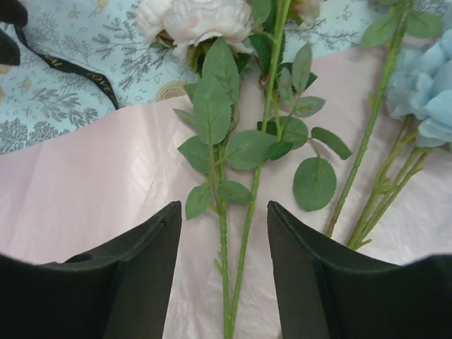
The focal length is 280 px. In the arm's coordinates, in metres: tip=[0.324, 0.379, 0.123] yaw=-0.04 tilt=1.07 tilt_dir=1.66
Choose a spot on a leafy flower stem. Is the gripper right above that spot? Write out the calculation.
Leafy flower stem: pixel (396, 42)
Where the gripper would land: (248, 213)
Gap right in the picture ≈ 0.126 m
Gap up in the picture ≈ 0.139 m
Picture right, in the arm's axes = (cos(yaw), sin(yaw)) = (cos(-0.04), sin(-0.04)) = (0.999, -0.040)
Picture up, in the arm's axes = (-sin(yaw), cos(yaw)) = (0.040, 0.999)
Move = gap right · picture right + gap up · picture up = 0.126 · (0.999, -0.040) + 0.139 · (0.040, 0.999) = (0.131, 0.134) m
Goal = tip + move = (0.324, 0.379) + (0.131, 0.134) = (0.455, 0.513) m
Distance to move = √(0.131² + 0.134²) = 0.187 m
Lined up (within 0.02 m)? 0.187 ≥ 0.02, so no
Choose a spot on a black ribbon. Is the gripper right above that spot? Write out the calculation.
Black ribbon: pixel (58, 63)
Where the gripper would land: (248, 213)
Gap right in the picture ≈ -0.215 m
Gap up in the picture ≈ 0.169 m
Picture right, in the arm's axes = (cos(yaw), sin(yaw)) = (cos(-0.04), sin(-0.04)) = (0.999, -0.040)
Picture up, in the arm's axes = (-sin(yaw), cos(yaw)) = (0.040, 0.999)
Move = gap right · picture right + gap up · picture up = -0.215 · (0.999, -0.040) + 0.169 · (0.040, 0.999) = (-0.208, 0.177) m
Goal = tip + move = (0.324, 0.379) + (-0.208, 0.177) = (0.116, 0.556) m
Distance to move = √((-0.208)² + 0.177²) = 0.273 m
Lined up (within 0.02 m)? 0.273 ≥ 0.02, so no
